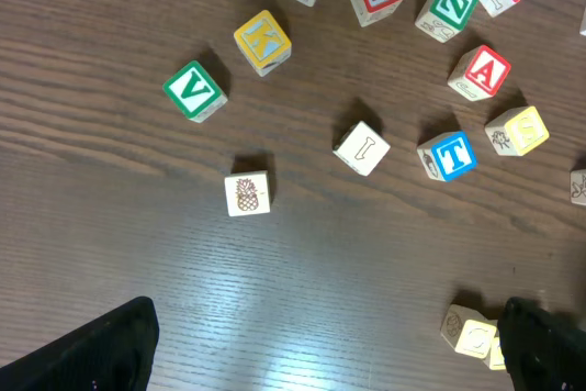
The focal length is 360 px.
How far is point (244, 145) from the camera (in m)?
0.287
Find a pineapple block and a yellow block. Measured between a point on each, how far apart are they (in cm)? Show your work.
Pineapple block: at (248, 183), depth ~ 26.1 cm
Yellow block: at (528, 133), depth ~ 28.1 cm
Offset across the image ~ 22.1 cm
Depth offset = 28.1 - 26.1 = 2.0 cm
Total distance = sqrt(offset across the image**2 + depth offset**2) = sqrt(22.1**2 + 2.0**2) = 22.2 cm
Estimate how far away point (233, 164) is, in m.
0.288
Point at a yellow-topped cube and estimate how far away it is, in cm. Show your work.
Position in the image: (262, 41)
Opposite edges: (246, 56), (281, 30)
Span in pixels = sqrt((281 - 246)**2 + (56 - 30)**2) = 44 px
True span ~ 3.1 cm
Distance = focal length * true span / span in pixels = 360 * 3.1 / 44 = 25.4 cm
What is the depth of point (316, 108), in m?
0.290
